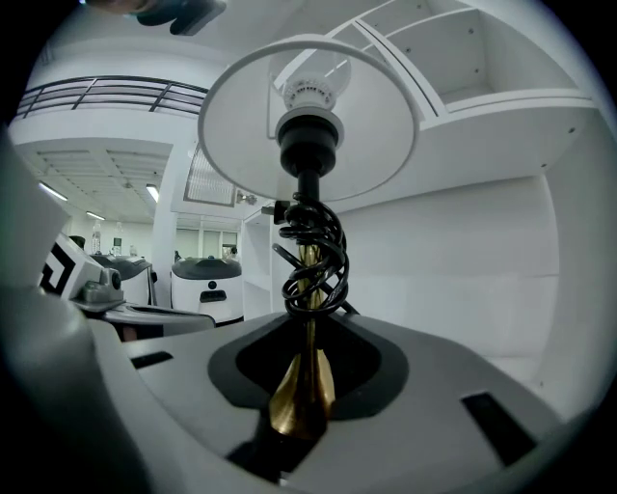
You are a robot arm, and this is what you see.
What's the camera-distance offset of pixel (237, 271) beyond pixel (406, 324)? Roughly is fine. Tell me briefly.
636 mm, approximately.
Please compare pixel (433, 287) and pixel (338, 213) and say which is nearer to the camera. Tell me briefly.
Looks like pixel (433, 287).
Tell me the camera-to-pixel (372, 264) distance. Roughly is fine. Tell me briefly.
I'd say 430 mm.
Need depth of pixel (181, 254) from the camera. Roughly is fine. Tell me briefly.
Depth: 3868 mm.
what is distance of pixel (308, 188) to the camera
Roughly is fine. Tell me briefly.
Its depth is about 105 mm.
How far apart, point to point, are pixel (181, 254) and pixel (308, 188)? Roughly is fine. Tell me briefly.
It comes to 5670 mm.
